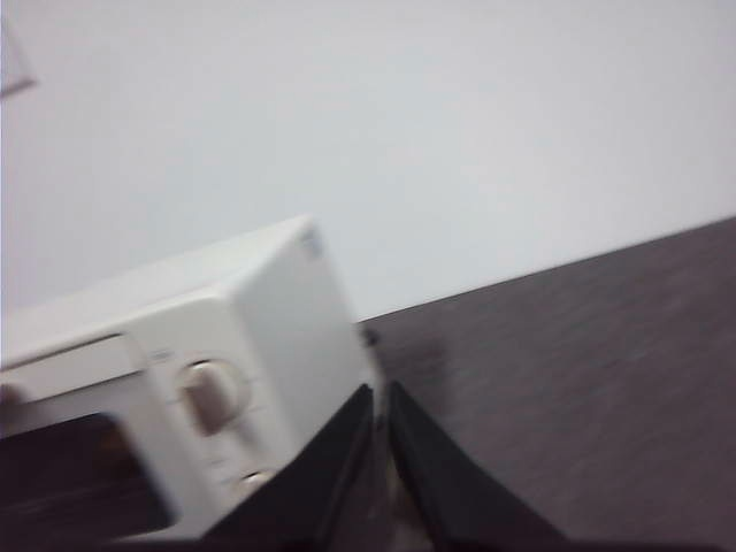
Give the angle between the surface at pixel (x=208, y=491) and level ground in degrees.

90 deg

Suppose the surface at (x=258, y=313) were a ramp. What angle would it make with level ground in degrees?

89 deg

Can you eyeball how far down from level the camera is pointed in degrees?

14 deg

